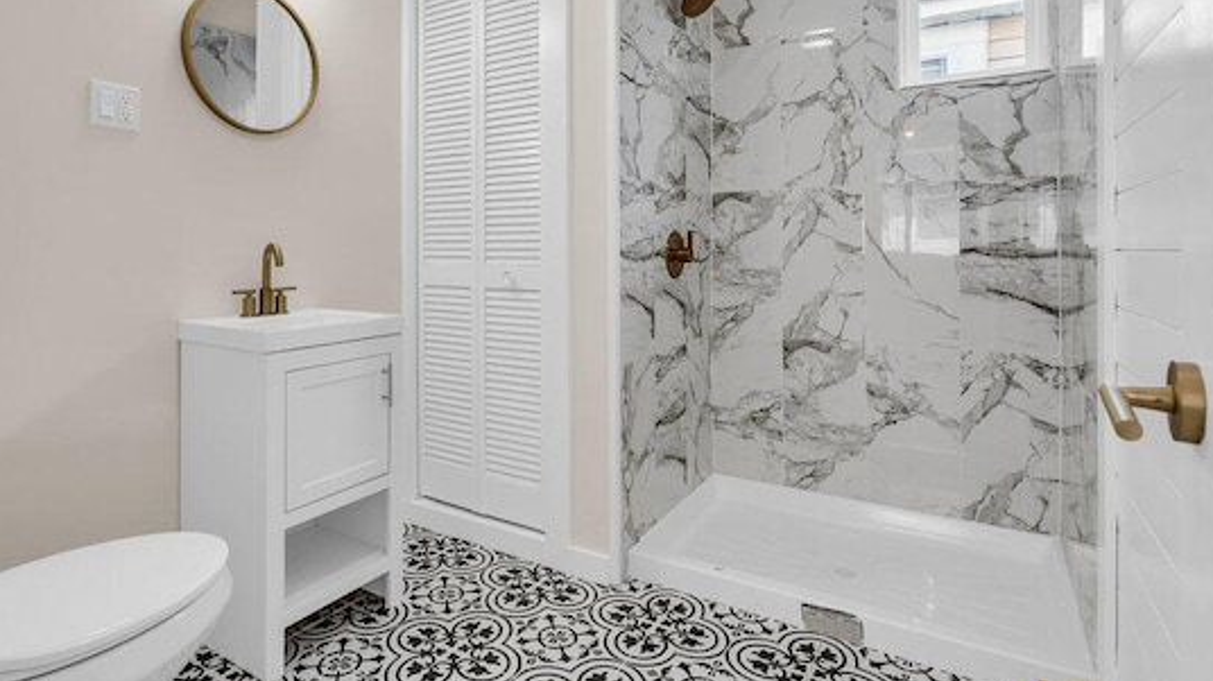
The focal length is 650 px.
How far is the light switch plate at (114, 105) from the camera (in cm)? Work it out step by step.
Opposite edges: (114, 82), (114, 130)
Actual span ≈ 12.7 cm
Span in pixels = 130 - 82 = 48 px
Distance from the camera = focal length · actual span / span in pixels = 650 · 12.7 / 48 = 172.0 cm
